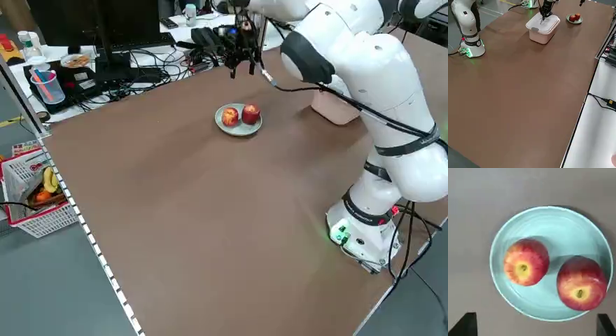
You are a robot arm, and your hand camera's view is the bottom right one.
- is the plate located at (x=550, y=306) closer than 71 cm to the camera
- Yes
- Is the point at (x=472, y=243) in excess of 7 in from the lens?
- Yes
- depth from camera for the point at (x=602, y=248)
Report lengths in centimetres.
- Roughly 31.2 cm
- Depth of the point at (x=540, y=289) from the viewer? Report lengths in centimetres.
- Roughly 36.3 cm
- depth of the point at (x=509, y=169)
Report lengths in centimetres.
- Roughly 32.1 cm
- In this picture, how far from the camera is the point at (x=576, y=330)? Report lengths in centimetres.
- Roughly 38.3 cm
